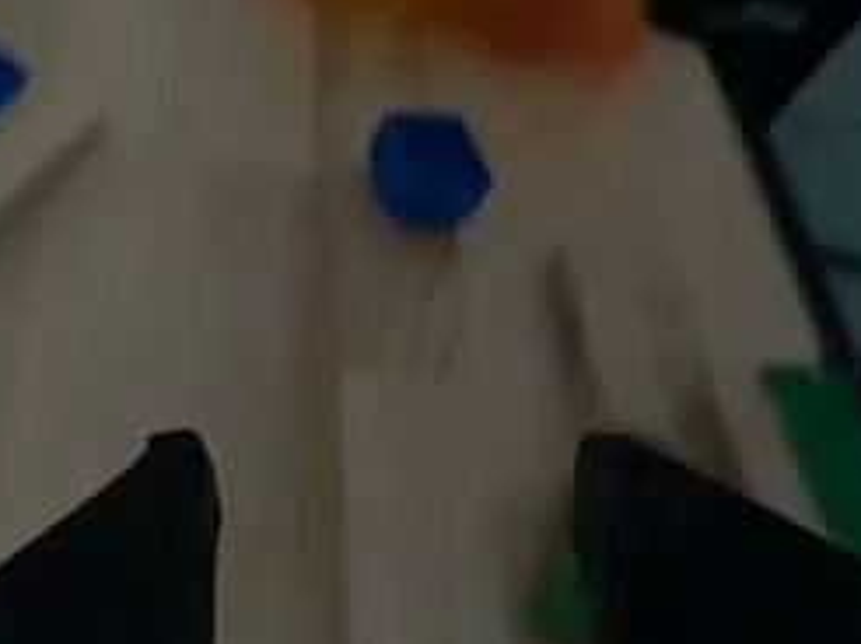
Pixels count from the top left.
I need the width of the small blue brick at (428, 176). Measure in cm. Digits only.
3.9
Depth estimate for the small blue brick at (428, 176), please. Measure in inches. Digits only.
15.0
